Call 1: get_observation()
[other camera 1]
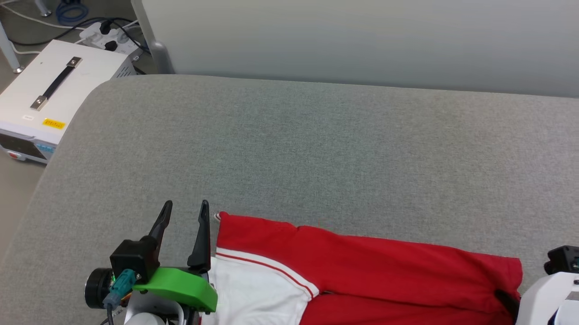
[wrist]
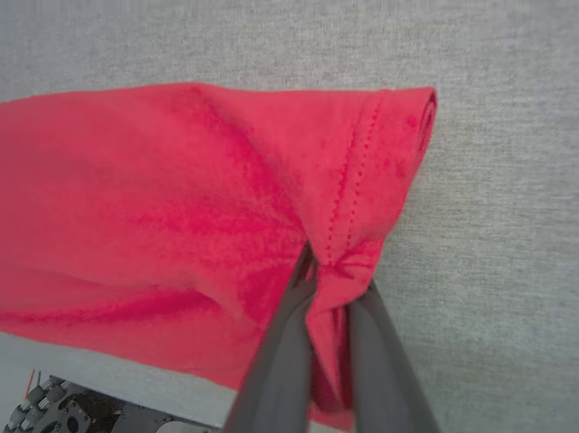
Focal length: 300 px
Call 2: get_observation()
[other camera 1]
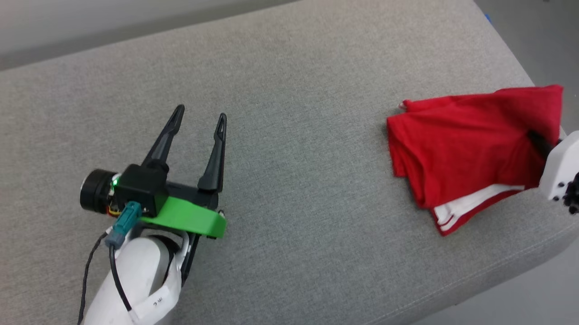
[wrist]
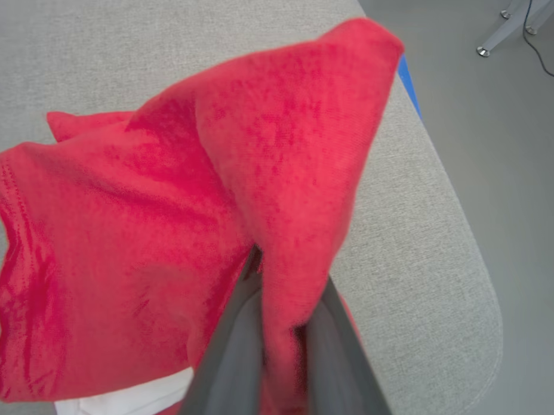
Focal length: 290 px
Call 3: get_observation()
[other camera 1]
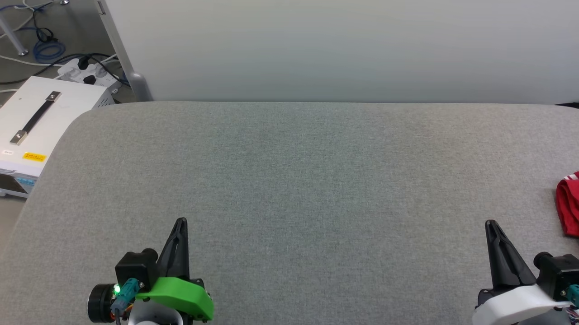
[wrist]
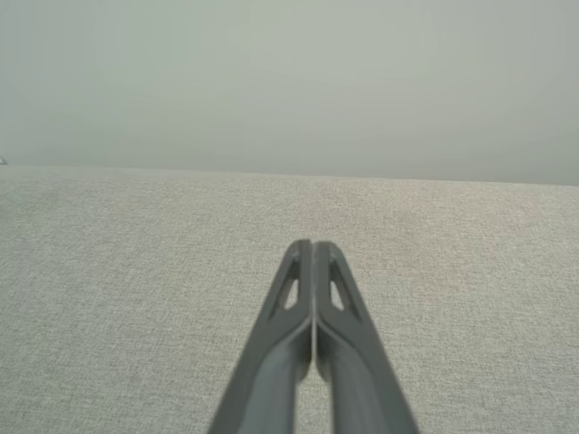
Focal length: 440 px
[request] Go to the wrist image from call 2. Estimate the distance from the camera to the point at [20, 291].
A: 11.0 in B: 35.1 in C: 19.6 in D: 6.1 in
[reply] D
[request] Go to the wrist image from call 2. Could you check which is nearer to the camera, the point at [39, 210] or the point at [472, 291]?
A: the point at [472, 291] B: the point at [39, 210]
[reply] B
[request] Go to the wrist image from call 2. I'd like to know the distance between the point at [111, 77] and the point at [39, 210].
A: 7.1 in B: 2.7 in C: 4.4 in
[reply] C
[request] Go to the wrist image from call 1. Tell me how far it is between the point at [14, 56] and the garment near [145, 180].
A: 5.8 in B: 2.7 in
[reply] A
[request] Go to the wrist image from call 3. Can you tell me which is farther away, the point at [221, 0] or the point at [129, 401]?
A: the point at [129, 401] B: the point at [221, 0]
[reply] B
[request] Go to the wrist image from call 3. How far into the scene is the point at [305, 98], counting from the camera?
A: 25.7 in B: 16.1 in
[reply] A
